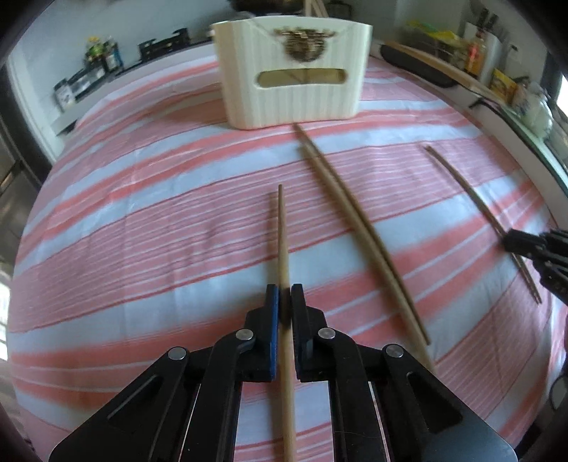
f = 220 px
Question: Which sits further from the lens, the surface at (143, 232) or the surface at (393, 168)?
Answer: The surface at (393, 168).

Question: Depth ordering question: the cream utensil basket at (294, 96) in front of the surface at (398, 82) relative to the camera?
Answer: Yes.

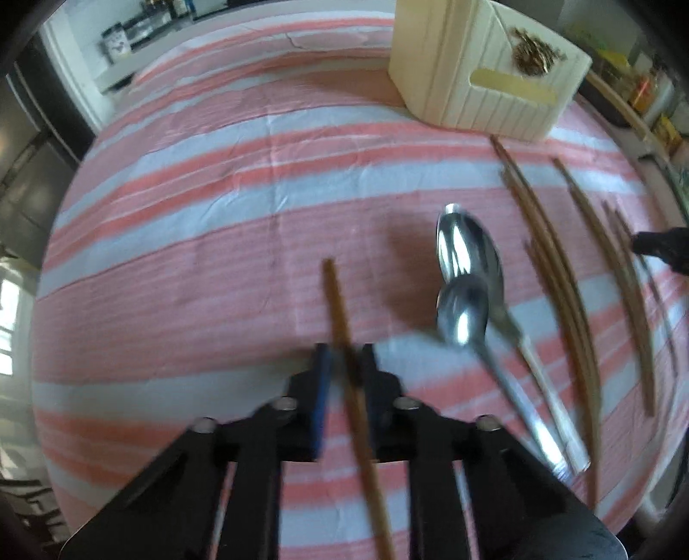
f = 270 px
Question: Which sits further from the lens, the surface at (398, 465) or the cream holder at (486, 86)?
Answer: The cream holder at (486, 86).

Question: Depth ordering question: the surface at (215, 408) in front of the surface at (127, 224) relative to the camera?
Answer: Yes.

